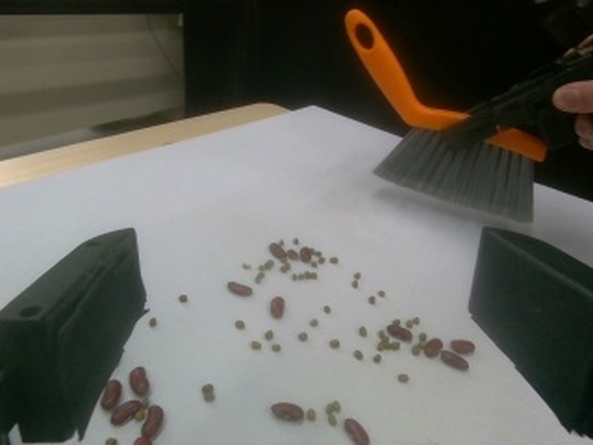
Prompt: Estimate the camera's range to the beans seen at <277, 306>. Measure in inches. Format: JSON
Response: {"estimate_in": 10.2}

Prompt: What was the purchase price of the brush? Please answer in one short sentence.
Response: The price of the brush cannot be determined from this photo.

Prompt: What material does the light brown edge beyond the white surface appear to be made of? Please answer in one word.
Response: Wood

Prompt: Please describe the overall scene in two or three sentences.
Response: Dark red beans and smaller green beans are scattered in loose clusters across a white surface, with two dark gripper jaws visible at the left and right edges. At the upper right, a brush with an orange handle and grey bristles is held above the surface by a black device, and part of a person's hand is visible beside it. The background is mostly dark, with a pale, ridged area at the upper left.

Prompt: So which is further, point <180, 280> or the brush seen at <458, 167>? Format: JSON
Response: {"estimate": "brush seen at <458, 167>"}

